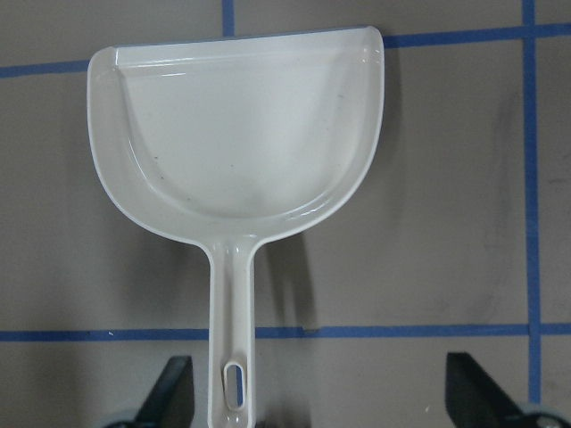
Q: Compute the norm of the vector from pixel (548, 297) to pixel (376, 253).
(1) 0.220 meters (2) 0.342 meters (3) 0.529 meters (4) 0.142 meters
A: 4
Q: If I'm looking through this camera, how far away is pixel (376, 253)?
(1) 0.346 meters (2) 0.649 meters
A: 1
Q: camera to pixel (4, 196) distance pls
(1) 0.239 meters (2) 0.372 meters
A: 2
